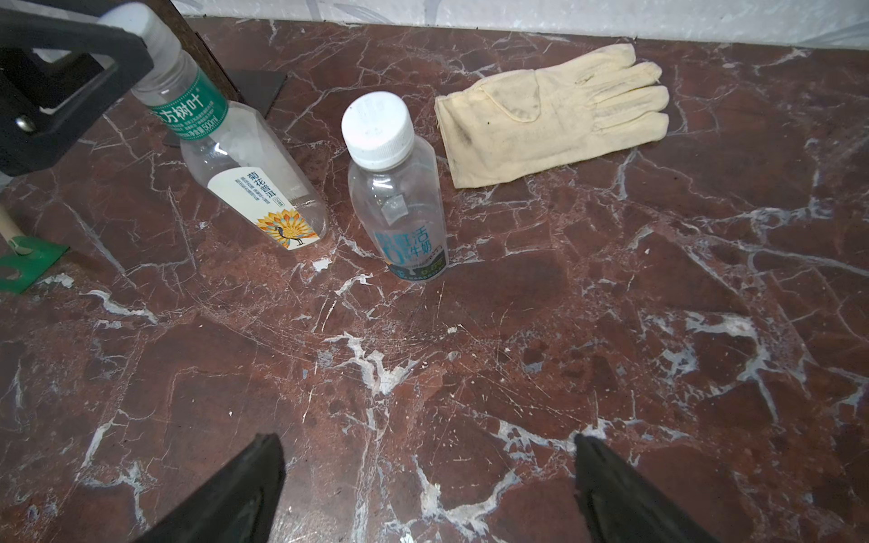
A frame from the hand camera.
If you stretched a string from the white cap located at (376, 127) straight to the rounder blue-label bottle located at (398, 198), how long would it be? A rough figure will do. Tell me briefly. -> 42 millimetres
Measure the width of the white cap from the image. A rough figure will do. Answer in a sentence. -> I'd put it at 39 millimetres.
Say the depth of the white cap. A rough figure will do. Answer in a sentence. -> I'd estimate 169 millimetres.
